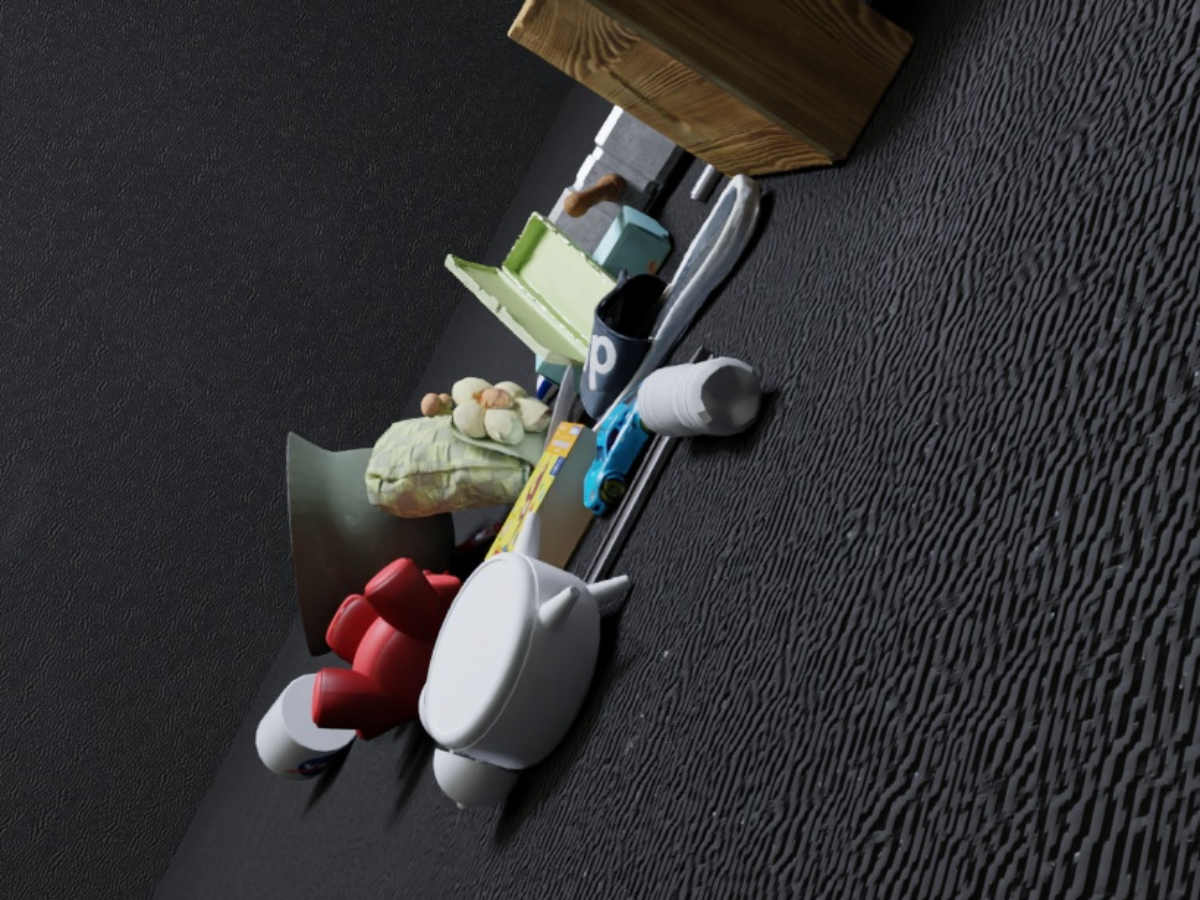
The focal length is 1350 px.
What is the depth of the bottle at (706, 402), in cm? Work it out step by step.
Opposite edges: (636, 395), (761, 395)
Actual size ≈ 7.6 cm
Size in pixels = 761 − 636 = 125 px
Depth = focal length × actual size / size in pixels = 1350 × 7.6 / 125 = 82.1 cm
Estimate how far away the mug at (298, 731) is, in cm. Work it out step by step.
Opposite edges: (277, 775), (346, 729)
Actual size ≈ 9.3 cm
Size in pixels = √((346 − 277)² + (775 − 729)²) = 83 px
Depth = focal length × actual size / size in pixels = 1350 × 9.3 / 83 = 151.3 cm
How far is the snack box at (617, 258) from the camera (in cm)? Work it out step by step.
Opposite edges: (538, 302), (638, 209)
Actual size ≈ 13.1 cm
Size in pixels = √((638 − 538)² + (302 − 209)²) = 137 px
Depth = focal length × actual size / size in pixels = 1350 × 13.1 / 137 = 129.1 cm
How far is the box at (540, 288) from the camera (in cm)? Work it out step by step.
Opposite edges: (450, 255), (558, 364)
Actual size ≈ 14.0 cm
Size in pixels = √((558 − 450)² + (364 − 255)²) = 153 px
Depth = focal length × actual size / size in pixels = 1350 × 14.0 / 153 = 123.5 cm
